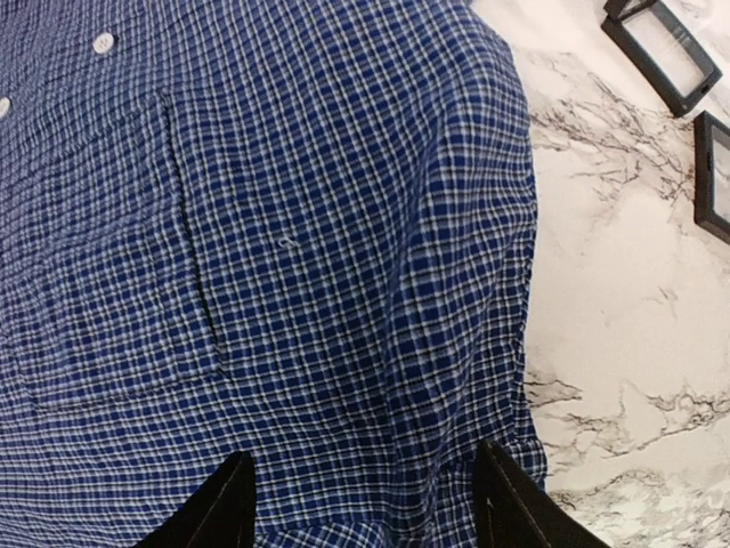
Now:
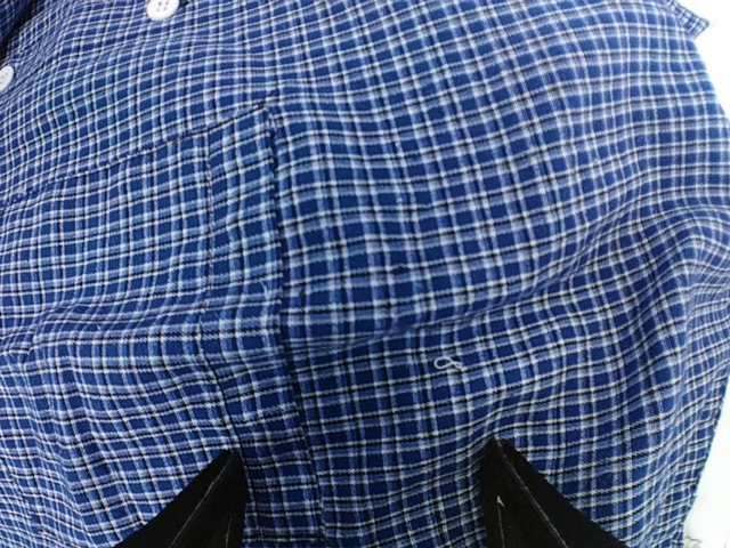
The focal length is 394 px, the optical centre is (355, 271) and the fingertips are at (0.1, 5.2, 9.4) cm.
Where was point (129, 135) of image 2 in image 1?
[89, 126]
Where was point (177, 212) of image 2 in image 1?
[120, 163]
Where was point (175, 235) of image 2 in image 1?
[120, 177]
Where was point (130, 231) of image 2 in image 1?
[95, 181]
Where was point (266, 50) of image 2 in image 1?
[165, 62]
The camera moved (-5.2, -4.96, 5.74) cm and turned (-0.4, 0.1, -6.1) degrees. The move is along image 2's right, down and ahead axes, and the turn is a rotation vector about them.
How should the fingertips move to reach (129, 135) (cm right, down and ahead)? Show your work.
In image 1: (89, 126)
Lens distortion: too large to triangulate
Estimated depth: about 10.4 cm
Right of the camera: about -7.0 cm
Down from the camera: about -4.2 cm
Offset = (right, down, depth) - fingertips = (-7.0, -4.2, 10.4) - (0.1, 5.2, 9.4) = (-7.1, -9.4, 1.0) cm
Between the fingers? no
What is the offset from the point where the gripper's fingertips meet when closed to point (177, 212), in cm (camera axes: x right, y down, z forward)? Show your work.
In image 1: (120, 163)
Lens distortion: too large to triangulate
Estimated depth: about 10.0 cm
Right of the camera: about -4.9 cm
Down from the camera: about -1.6 cm
Offset = (right, down, depth) - fingertips = (-4.9, -1.6, 10.0) - (0.1, 5.2, 9.4) = (-5.0, -6.8, 0.6) cm
Between the fingers? no
